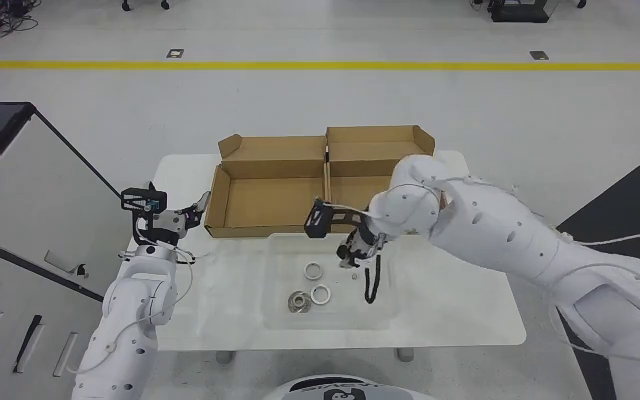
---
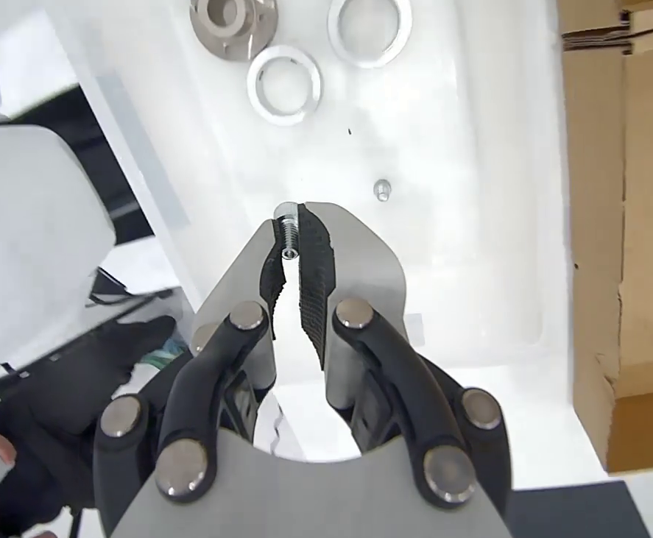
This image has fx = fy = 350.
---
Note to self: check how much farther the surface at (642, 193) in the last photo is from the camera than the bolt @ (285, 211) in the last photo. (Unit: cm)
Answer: 10.1 cm
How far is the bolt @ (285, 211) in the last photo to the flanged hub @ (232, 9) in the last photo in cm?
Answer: 15.4 cm
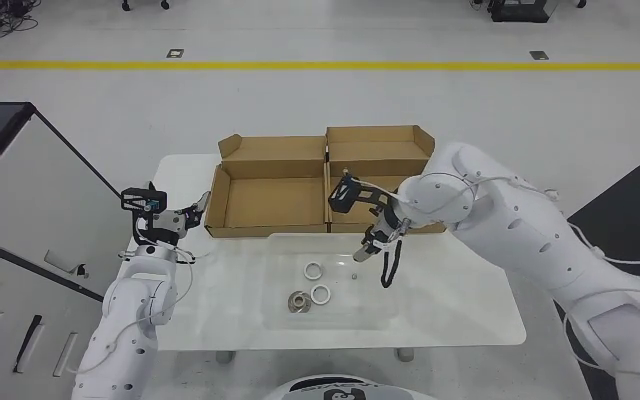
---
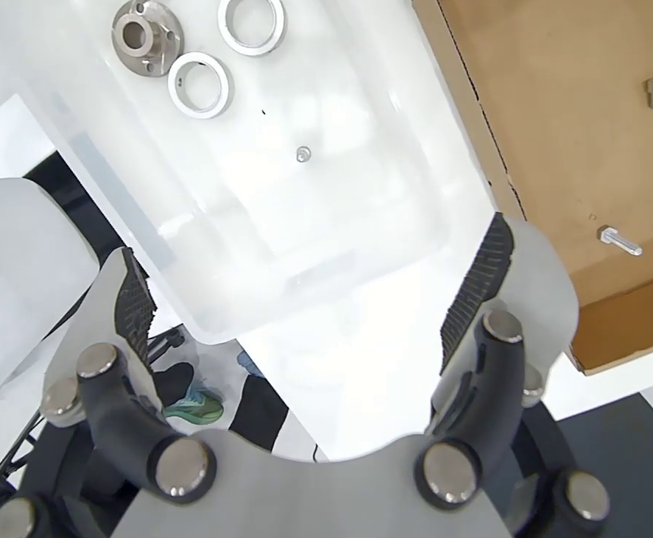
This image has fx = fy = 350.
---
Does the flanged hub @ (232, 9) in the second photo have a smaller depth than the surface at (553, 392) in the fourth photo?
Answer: yep
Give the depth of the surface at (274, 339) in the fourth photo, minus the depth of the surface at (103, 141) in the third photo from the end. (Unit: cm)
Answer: -24.6 cm
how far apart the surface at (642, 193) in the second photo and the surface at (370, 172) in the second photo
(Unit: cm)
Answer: 19.0 cm
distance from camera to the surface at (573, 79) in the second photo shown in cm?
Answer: 18.6 cm
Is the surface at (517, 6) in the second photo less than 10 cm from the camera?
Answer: nope
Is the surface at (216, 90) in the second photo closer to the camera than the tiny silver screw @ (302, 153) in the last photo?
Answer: yep
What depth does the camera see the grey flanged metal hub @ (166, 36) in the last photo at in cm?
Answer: 24.3 cm
